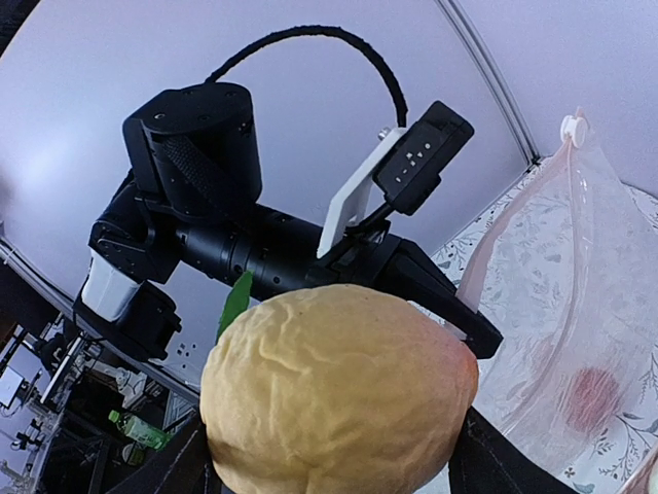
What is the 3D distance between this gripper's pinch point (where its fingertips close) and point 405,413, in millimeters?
34

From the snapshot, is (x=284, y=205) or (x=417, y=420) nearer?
(x=417, y=420)

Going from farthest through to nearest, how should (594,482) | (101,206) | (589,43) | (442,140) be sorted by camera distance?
(101,206) > (589,43) > (594,482) > (442,140)

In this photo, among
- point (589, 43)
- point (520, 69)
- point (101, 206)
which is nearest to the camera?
point (589, 43)

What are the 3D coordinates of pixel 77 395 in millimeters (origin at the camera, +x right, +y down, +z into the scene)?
(-2603, 1547, 2725)

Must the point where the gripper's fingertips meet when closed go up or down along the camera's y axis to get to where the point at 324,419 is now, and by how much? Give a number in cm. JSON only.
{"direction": "up", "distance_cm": 1.8}

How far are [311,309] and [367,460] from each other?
3.7cm

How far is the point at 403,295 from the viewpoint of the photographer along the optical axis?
0.17 m

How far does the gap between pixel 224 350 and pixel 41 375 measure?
3.26 m

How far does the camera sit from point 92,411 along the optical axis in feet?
8.78

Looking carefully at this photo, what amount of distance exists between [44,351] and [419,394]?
135.91 inches

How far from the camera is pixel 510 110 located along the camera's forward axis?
25.82 inches

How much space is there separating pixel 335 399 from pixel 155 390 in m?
1.45

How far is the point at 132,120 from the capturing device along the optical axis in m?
0.15

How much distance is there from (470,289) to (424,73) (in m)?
0.57

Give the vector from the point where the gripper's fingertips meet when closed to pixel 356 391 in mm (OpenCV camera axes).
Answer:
(4, -23, -26)

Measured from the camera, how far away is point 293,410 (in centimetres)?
6.6

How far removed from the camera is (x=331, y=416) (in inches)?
2.53

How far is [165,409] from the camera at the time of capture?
1.04 meters

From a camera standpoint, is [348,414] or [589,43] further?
[589,43]

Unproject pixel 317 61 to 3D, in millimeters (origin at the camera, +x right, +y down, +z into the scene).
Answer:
(-24, -328, 568)

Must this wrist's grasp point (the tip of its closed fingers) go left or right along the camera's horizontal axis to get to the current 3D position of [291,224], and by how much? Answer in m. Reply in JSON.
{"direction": "left", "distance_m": 0.024}

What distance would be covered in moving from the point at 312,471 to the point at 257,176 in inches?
6.15

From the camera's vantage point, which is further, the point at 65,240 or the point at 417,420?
the point at 65,240

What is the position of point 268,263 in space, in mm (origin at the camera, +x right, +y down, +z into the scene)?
(-34, 10, 189)

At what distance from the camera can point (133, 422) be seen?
2.502 feet

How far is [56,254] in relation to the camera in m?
0.59
